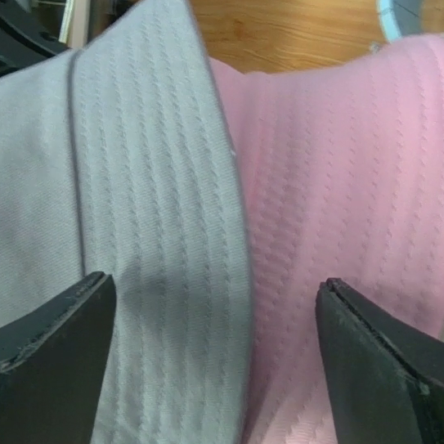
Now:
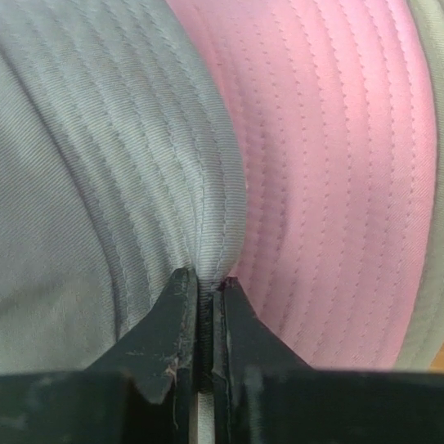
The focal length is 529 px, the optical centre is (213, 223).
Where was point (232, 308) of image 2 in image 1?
on the gripper
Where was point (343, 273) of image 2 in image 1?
out of view
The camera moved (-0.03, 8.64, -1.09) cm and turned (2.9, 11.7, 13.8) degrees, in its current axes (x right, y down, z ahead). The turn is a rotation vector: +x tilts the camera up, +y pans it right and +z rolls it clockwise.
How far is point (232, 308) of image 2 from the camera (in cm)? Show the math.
In image 1: it moves with the camera, so can't triangulate
Estimated depth ≈ 11.2 cm
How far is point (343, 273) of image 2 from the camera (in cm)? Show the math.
In image 1: out of view, so can't triangulate
Estimated depth ≈ 14.9 cm
